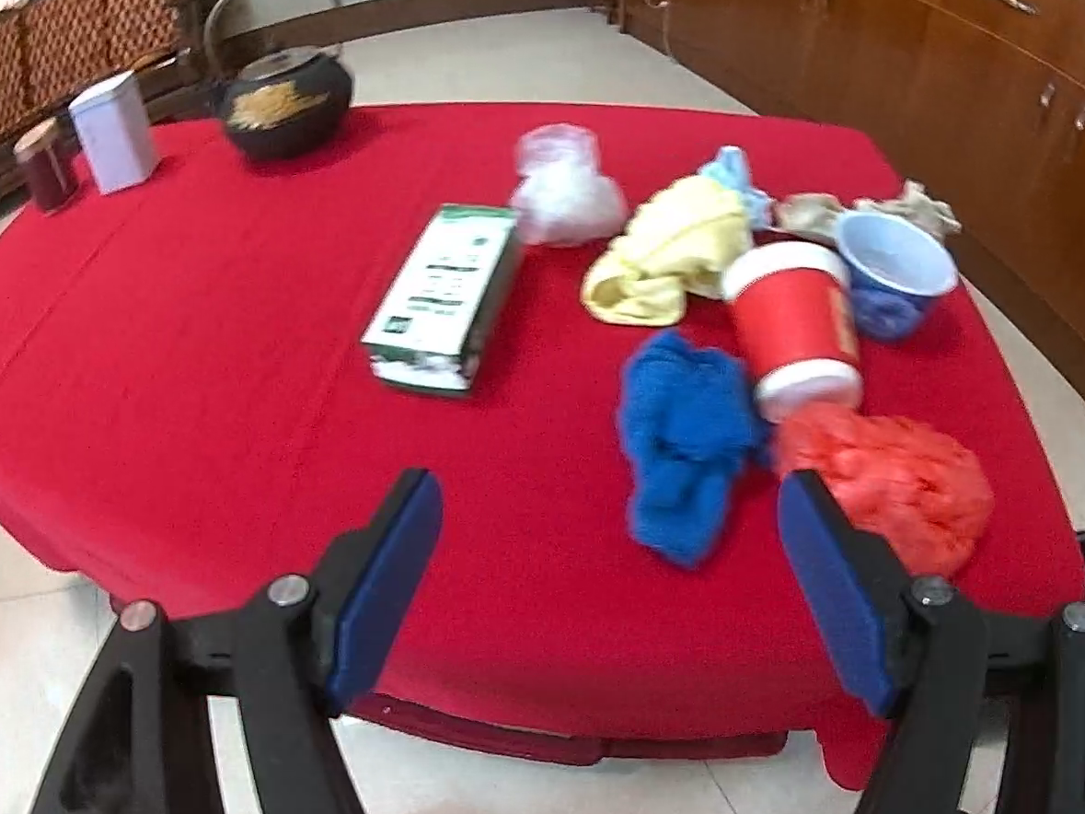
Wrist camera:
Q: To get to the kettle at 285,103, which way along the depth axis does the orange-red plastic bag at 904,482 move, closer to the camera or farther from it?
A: Farther.
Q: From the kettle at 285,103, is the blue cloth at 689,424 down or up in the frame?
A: Down.
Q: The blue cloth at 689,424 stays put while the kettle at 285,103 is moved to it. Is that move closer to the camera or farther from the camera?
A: Closer.
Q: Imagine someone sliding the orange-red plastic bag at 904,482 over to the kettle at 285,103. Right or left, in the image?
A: Left.
